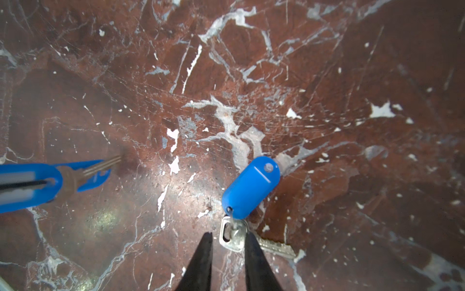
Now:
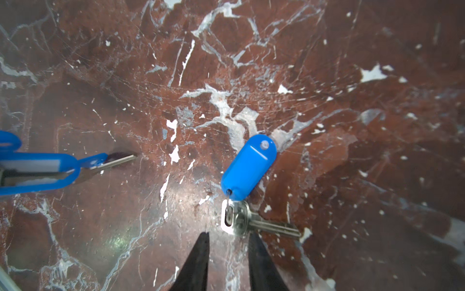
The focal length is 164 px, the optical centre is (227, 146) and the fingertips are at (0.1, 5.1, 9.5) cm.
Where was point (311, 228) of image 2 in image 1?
[305, 250]
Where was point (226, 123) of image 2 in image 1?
[230, 140]
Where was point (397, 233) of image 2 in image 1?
[383, 262]
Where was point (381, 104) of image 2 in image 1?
[385, 141]
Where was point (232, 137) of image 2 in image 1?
[236, 156]
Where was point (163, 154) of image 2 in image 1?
[162, 164]
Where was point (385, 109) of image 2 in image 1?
[389, 147]
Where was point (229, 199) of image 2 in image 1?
[228, 216]
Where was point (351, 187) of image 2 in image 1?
[347, 216]
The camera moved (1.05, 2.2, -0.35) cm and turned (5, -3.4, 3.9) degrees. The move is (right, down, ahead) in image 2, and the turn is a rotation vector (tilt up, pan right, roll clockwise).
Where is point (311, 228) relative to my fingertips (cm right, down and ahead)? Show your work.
In image 1: (305, 250)
Lens distortion: small
Without the rotation = (305, 250) rotated by (-5, 3.4, -3.9) degrees = (331, 269)
Parallax in y = 269 − 228 = 41 px
Pixels from centre = 269 − 146 = 123 px
Depth = (focal length × move down − pixels from centre × move ahead) / parallax = (164 × 2.2 − 123 × (-0.35)) / 41 = (360.8 − (-43.05)) / 41 = 403.85 / 41 = 9.9 cm
Right of the camera ≈ 5.1 cm
Down from the camera ≈ 4.6 cm
From the fingertips = (right, down, depth) − fingertips = (5.1, 4.6, 9.9) − (0.1, 5.1, 9.5) = (5.0, -0.5, 0.4) cm
Between the fingers? no
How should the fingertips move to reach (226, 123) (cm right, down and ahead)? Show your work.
In image 1: (230, 140)
Lens distortion: small
Without the rotation = (230, 140) rotated by (-5, 3.4, -3.9) degrees = (240, 154)
Parallax in y = 154 − 123 = 31 px
Pixels from centre = 154 − 146 = 8 px
Depth = (focal length × move down − pixels from centre × move ahead) / parallax = (164 × 2.2 − 8 × (-0.35)) / 31 = (360.8 − (-2.8)) / 31 = 363.6 / 31 = 11.7 cm
Right of the camera = (x − centre x) × depth / focal length = (226 − 227) × 11.7 / 164 = -0.1 cm
Down from the camera = (y − centre y) × depth / focal length = (123 − 146) × 11.7 / 164 = -1.6 cm
From the fingertips = (right, down, depth) − fingertips = (-0.1, -1.6, 11.7) − (0.1, 5.1, 9.5) = (-0.2, -6.7, 2.2) cm
Between the fingers? no
